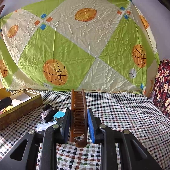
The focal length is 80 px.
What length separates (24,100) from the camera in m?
0.336

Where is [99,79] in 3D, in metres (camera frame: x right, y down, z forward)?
(0.083, -0.034, 0.461)

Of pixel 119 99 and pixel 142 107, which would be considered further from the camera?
pixel 119 99

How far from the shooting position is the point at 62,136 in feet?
0.206

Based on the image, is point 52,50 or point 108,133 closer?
point 108,133

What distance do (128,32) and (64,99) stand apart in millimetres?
578

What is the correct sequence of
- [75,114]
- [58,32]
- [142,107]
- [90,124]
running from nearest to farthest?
[90,124]
[75,114]
[142,107]
[58,32]

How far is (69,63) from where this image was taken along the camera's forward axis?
1.411ft

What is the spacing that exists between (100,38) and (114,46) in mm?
92

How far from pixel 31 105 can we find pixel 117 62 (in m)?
0.495

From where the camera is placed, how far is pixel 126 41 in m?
0.403

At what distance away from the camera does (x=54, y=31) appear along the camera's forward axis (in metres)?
0.373

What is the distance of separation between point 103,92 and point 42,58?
425 mm

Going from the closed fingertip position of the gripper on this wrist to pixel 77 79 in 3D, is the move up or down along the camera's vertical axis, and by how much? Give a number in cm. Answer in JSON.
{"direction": "up", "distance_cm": 7.5}

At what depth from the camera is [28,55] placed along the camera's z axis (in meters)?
0.398

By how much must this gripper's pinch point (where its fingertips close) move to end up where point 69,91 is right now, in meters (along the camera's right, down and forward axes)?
(-0.088, -0.001, 0.371)

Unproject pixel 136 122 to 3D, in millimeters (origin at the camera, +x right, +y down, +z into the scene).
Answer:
(191, 129, 228)

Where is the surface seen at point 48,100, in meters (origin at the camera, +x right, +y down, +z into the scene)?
(-0.182, 0.079, 0.371)

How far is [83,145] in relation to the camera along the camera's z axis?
87 mm

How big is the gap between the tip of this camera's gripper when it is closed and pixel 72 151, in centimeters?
10.7

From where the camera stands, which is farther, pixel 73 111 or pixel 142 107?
pixel 142 107

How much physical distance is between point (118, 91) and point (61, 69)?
1.216 feet

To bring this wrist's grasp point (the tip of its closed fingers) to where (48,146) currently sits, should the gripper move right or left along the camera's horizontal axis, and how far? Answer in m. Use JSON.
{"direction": "left", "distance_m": 0.018}

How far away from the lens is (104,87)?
477mm

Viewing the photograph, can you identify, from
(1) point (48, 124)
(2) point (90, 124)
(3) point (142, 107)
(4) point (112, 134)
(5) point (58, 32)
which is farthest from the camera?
(5) point (58, 32)

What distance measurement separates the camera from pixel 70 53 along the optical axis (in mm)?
416

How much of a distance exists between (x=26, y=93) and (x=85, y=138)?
46.2 centimetres
